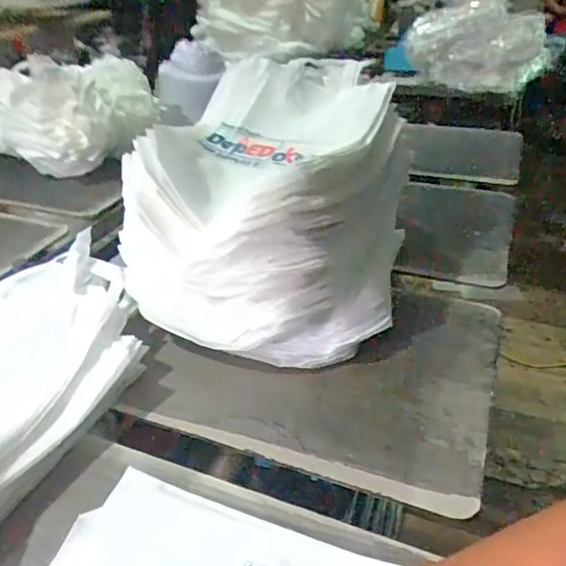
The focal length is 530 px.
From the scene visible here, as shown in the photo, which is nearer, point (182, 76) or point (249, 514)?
point (249, 514)

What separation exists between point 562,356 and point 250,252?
1884mm

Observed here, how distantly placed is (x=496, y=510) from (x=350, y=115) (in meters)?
0.766

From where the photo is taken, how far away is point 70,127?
129.3cm

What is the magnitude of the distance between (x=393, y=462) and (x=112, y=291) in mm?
457

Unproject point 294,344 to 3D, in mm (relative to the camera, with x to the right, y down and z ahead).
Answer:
(17, 88, 770)

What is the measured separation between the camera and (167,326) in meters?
0.759

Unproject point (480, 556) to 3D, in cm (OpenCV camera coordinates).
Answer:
(14.0, 19.4, 37.9)

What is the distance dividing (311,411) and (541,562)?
14.28 inches

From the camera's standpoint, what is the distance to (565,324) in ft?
7.299

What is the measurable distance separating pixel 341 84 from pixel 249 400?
64.5cm

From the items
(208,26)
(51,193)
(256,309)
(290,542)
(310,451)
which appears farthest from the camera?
(208,26)

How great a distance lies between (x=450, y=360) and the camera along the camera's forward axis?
0.777 metres

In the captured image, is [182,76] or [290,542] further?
[182,76]

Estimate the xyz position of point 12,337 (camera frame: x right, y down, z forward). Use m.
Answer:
(-0.375, 0.075, 0.742)

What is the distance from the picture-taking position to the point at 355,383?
2.383 feet

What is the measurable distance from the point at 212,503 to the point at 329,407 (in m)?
0.194

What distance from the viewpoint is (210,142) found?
2.920 feet

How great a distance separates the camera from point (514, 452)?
1625mm

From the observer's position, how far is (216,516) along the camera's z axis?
56.5cm

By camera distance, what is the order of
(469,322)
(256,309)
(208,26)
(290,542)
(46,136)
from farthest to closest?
1. (208,26)
2. (46,136)
3. (469,322)
4. (256,309)
5. (290,542)

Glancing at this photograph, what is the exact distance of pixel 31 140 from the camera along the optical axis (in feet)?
4.253

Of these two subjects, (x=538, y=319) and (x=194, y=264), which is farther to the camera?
(x=538, y=319)
